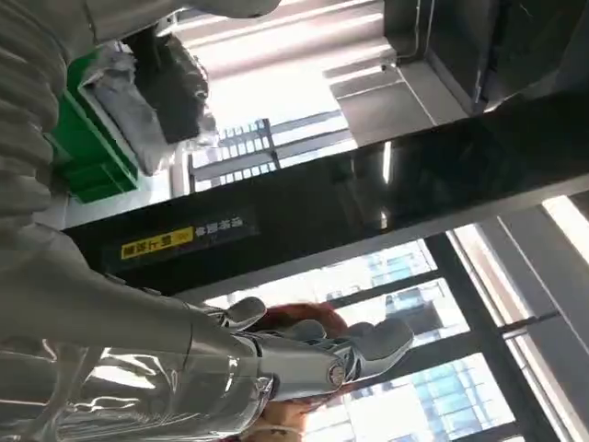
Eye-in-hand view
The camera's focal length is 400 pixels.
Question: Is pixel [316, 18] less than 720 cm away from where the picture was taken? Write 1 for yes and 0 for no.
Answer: 1

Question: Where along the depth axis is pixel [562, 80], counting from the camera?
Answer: Seen from the camera, pixel [562, 80] lies at a depth of 47.8 cm.

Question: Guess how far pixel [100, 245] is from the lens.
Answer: The distance from the camera to pixel [100, 245] is 51.5 cm.

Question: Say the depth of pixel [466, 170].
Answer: The camera is separated from pixel [466, 170] by 47.3 cm.

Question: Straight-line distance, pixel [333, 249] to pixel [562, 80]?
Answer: Straight-line distance, pixel [333, 249] to pixel [562, 80]: 35.8 cm.

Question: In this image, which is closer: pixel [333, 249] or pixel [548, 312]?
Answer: Pixel [333, 249] and pixel [548, 312] differ in depth, and the closer of them is pixel [333, 249].

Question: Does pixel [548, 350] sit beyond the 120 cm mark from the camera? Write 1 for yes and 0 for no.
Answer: 1

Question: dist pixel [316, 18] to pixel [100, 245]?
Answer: The distance of pixel [316, 18] from pixel [100, 245] is about 322.2 cm.

